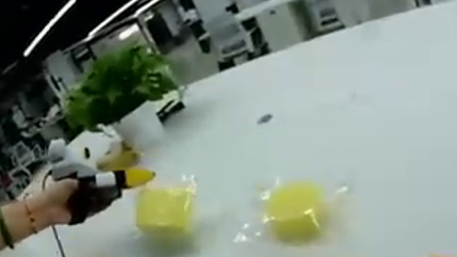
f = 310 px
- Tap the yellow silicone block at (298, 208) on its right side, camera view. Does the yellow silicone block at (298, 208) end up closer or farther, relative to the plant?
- Closer.
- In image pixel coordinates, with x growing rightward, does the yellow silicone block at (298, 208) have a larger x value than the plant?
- Yes.
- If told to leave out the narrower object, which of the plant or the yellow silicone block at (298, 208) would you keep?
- The plant.
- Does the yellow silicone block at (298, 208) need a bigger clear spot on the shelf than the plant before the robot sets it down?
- No.
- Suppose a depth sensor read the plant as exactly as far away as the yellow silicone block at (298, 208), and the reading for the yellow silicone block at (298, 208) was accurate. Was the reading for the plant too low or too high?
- Too low.
